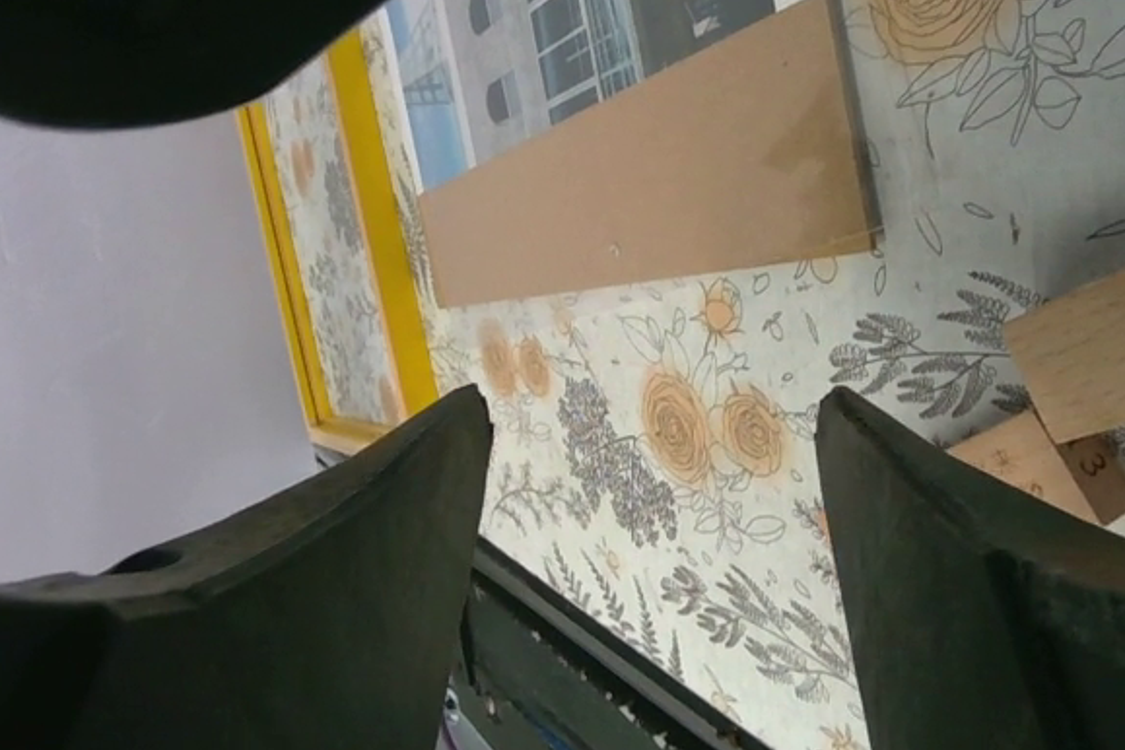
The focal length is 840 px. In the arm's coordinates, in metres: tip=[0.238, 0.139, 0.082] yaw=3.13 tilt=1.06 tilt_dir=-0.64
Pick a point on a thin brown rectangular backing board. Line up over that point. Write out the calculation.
Thin brown rectangular backing board: at (696, 177)
Where the gripper would land: (937, 312)
Gap right in the image ≈ -0.083 m
Gap up in the image ≈ 0.019 m
Image right, in the arm's axes = (cos(yaw), sin(yaw)) = (cos(3.13), sin(3.13)) = (-1.000, 0.012)
Image up, in the arm's axes = (-sin(yaw), cos(yaw)) = (-0.012, -1.000)
Move = gap right * image right + gap up * image up = -0.083 * (-1.000, 0.012) + 0.019 * (-0.012, -1.000) = (0.083, -0.020) m
New position = tip + move = (0.238, 0.139) + (0.083, -0.020) = (0.321, 0.119) m
Distance to move = sqrt(0.083^2 + (-0.020)^2) = 0.085 m
Already lined up (within 0.02 m)? 0.085 >= 0.02, so no
